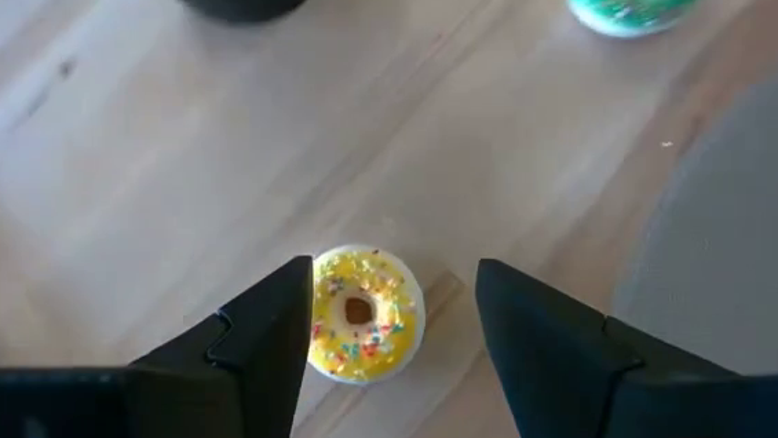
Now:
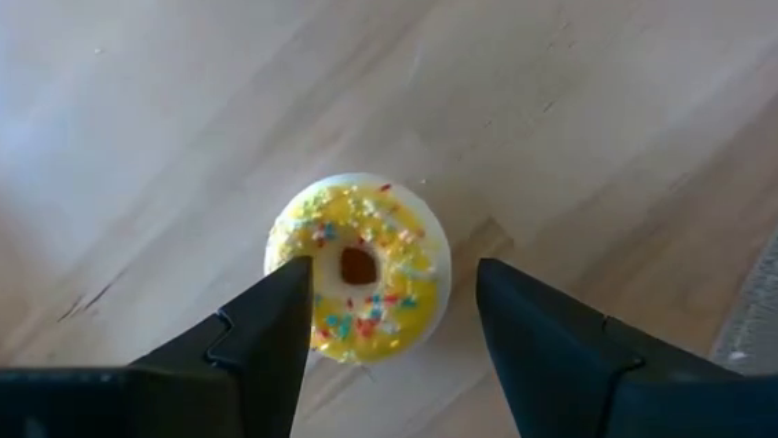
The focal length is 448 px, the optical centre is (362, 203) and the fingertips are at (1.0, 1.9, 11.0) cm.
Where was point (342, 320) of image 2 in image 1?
[351, 346]
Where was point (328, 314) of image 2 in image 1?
[341, 343]
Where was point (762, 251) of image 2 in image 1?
[616, 282]
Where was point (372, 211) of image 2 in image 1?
[368, 268]
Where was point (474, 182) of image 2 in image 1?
[433, 247]
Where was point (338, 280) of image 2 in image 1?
[345, 320]
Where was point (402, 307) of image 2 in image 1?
[393, 332]
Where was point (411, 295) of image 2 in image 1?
[399, 323]
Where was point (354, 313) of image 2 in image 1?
[360, 341]
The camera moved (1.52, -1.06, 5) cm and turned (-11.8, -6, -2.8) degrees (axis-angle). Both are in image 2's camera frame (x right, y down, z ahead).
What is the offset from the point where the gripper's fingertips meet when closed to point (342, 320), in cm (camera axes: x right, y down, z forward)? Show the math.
Same point in image 1: (351, 346)
Lens distortion: small
Without the rotation = (351, 346) rotated by (11.8, 6, 2.8) degrees = (393, 250)
Disparity in y = 250 − 320 = -70 px
Pixels from centre = 250 − 203 = 47 px
Depth = (focal length × move down − pixels from centre × move ahead) ÷ disparity = (448 × (-1.06) − 47 × 5) ÷ (-70) = (-474.88 − 235) ÷ (-70) = -709.88 ÷ (-70) = 10.1 cm
Right of the camera = (x − centre x) × depth ÷ focal length = (342 − 362) × 10.1 ÷ 448 = -0.5 cm
Down from the camera = (y − centre y) × depth ÷ focal length = (320 − 203) × 10.1 ÷ 448 = 2.6 cm
Offset = (right, down, depth) − fingertips = (-0.5, 2.6, 10.1) − (1.0, 1.9, 11.0) = (-1.5, 0.7, -0.9) cm
Between the fingers? yes
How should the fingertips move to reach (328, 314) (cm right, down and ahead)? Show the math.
Same point in image 1: (341, 343)
Lens distortion: small
Without the rotation = (341, 343) rotated by (11.8, 6, 2.8) degrees = (384, 247)
Disparity in y = 247 − 314 = -67 px
Pixels from centre = 247 − 203 = 44 px
Depth = (focal length × move down − pixels from centre × move ahead) ÷ disparity = (448 × (-1.06) − 44 × 5) ÷ (-67) = (-474.88 − 220) ÷ (-67) = -694.88 ÷ (-67) = 10.4 cm
Right of the camera = (x − centre x) × depth ÷ focal length = (328 − 362) × 10.4 ÷ 448 = -0.8 cm
Down from the camera = (y − centre y) × depth ÷ focal length = (314 − 203) × 10.4 ÷ 448 = 2.6 cm
Offset = (right, down, depth) − fingertips = (-0.8, 2.6, 10.4) − (1.0, 1.9, 11.0) = (-1.8, 0.7, -0.6) cm
Between the fingers? yes
